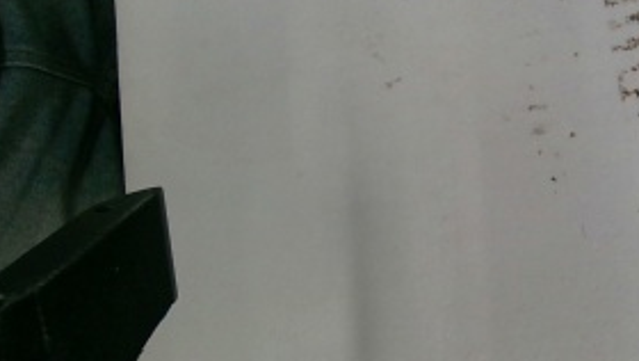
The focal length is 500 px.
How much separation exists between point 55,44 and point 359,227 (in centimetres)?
27.8

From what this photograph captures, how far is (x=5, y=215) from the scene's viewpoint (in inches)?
12.92

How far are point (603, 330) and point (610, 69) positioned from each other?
114mm

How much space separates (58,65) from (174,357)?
0.813 ft

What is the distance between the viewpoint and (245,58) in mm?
227

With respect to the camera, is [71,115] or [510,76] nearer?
[510,76]

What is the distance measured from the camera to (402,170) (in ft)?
0.70

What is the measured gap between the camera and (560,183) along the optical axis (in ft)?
0.68

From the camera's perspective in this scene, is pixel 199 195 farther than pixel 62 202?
No

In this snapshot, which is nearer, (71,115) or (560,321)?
(560,321)

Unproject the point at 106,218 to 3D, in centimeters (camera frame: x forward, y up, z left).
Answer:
(8.4, -0.6, 3.4)

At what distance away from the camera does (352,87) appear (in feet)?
0.72

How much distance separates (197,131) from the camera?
0.23 m

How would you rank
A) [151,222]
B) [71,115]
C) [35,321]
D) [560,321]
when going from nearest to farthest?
[35,321] → [151,222] → [560,321] → [71,115]

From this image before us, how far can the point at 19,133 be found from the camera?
1.120ft

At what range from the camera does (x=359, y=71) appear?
0.22 metres

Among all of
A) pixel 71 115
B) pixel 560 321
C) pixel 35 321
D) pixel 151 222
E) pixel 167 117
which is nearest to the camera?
pixel 35 321

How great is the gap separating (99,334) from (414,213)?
0.508ft

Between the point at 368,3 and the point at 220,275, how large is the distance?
0.14 meters

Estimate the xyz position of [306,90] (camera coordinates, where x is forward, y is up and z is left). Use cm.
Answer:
(22.2, 4.0, 0.5)

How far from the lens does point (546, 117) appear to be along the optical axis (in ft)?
0.69

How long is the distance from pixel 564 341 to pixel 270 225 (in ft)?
0.44

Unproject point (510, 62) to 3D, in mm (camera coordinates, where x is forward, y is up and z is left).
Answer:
(214, 53, -85)
